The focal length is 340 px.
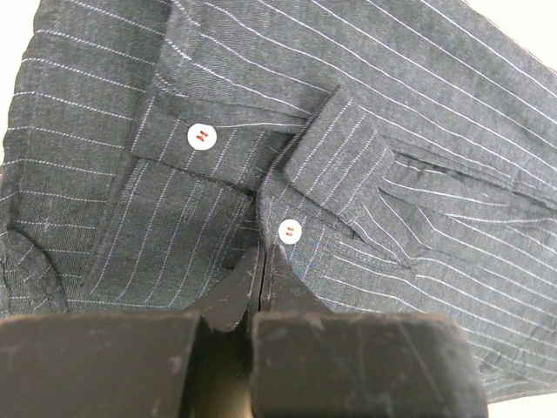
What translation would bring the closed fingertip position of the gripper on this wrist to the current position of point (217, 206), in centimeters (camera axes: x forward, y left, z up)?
(0.3, 2.3, 1.9)

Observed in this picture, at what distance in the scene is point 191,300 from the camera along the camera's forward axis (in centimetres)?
15.9

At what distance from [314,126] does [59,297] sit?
128mm

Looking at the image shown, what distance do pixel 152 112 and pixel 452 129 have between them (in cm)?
16.1

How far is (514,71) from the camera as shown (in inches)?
7.58

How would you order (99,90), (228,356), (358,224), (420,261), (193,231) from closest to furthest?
(228,356)
(99,90)
(193,231)
(358,224)
(420,261)

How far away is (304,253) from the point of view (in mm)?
172

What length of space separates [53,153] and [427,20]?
17.3 cm

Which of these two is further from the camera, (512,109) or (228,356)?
(512,109)

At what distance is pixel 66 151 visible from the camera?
0.126 metres

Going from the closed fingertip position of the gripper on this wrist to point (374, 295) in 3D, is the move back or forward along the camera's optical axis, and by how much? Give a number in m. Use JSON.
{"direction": "forward", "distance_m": 0.050}

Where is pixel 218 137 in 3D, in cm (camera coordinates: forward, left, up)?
(14.3, 2.6, 3.2)

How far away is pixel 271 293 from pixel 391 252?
0.123 metres

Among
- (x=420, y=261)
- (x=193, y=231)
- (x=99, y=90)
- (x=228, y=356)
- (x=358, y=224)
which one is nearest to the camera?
(x=228, y=356)

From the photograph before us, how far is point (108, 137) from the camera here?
13.0 centimetres

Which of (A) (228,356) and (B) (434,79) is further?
(B) (434,79)

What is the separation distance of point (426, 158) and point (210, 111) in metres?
0.123

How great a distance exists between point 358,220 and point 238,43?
0.100 metres

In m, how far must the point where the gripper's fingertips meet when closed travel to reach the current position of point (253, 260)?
0.030

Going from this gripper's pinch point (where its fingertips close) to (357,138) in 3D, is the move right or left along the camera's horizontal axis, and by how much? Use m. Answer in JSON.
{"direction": "right", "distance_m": 0.042}

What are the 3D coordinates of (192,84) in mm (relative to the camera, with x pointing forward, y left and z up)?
(120, 31, 46)

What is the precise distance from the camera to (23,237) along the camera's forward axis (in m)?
0.126

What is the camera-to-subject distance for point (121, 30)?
0.404ft

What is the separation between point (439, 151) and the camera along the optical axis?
0.192 metres

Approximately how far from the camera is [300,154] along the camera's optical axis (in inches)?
5.91

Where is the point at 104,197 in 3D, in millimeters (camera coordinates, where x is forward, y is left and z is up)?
(135, 70, 7)
